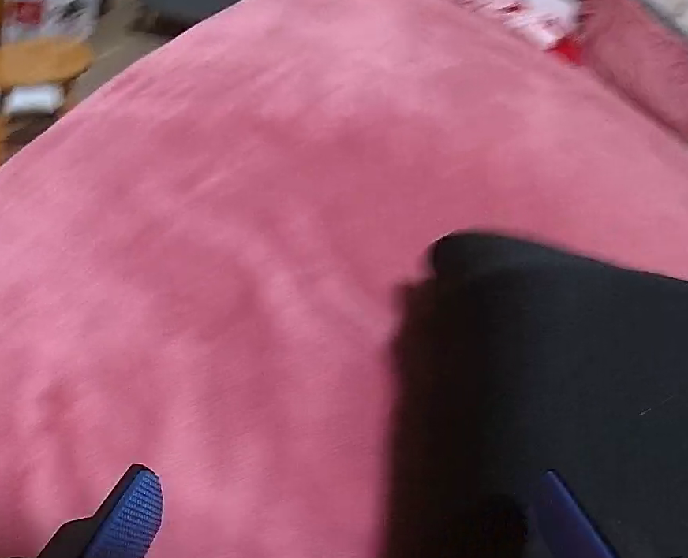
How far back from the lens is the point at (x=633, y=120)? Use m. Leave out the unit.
1.103
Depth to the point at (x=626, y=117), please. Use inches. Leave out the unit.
41.8
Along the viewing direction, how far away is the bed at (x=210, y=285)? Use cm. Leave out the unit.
20.3
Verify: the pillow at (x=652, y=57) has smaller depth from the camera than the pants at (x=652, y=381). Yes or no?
no
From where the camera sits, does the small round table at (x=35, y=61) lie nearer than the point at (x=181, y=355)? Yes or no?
no
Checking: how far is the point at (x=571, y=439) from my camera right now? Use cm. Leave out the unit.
14.0
